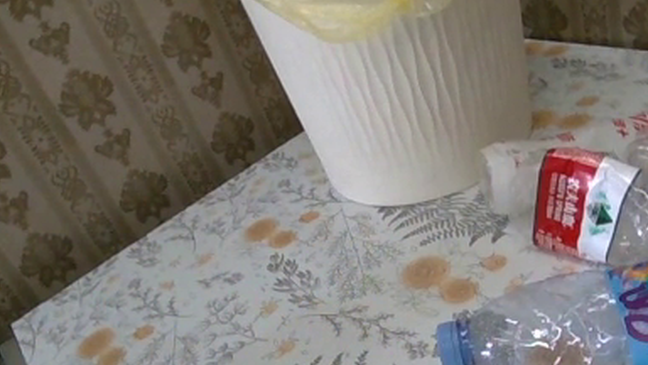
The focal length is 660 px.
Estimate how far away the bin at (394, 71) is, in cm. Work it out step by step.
Actual size ≈ 22.0 cm
Edges: (262, 43), (521, 15)
Size in the image = √((521 − 262)² + (43 − 15)²) = 261 px
Depth = focal length × actual size ÷ size in the image = 660 × 22.0 ÷ 261 = 55.6 cm
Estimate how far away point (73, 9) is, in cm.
72.3
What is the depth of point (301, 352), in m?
0.532
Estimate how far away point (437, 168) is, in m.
0.601
